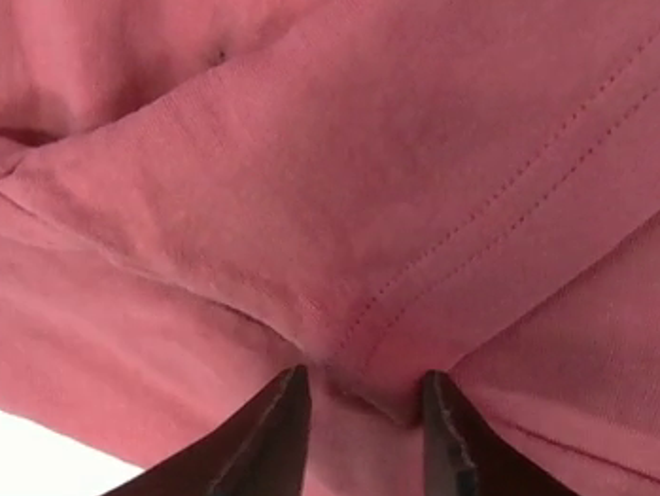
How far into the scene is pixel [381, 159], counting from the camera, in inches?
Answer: 6 in.
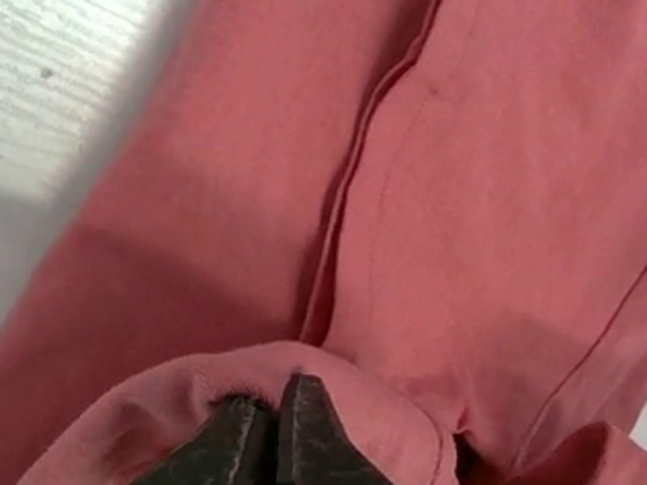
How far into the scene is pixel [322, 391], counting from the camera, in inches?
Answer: 5 in.
